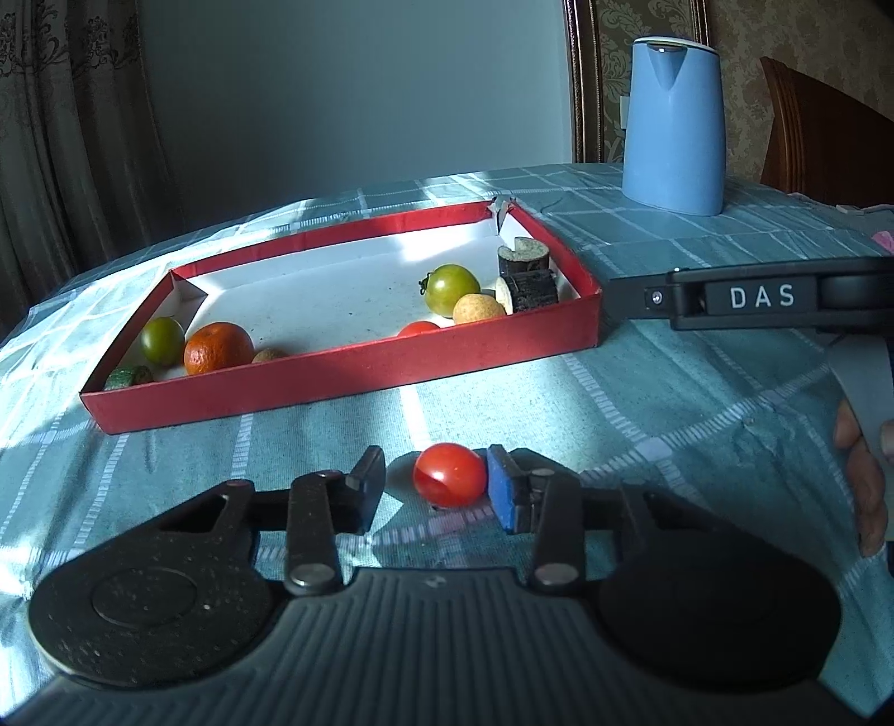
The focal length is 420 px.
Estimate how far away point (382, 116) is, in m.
0.995
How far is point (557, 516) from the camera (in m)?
0.078
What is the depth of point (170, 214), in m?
1.103
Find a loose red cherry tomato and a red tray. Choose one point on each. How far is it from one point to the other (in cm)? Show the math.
Loose red cherry tomato: at (447, 475), depth ≈ 14.5 cm
Red tray: at (347, 386), depth ≈ 21.0 cm
Offset in the image plane ≈ 5.7 cm
Depth offset = 21.0 - 14.5 = 6.5 cm
Straight-line distance = √(offset in the image plane² + depth offset²) = √(5.7² + 6.5²) = 8.6 cm
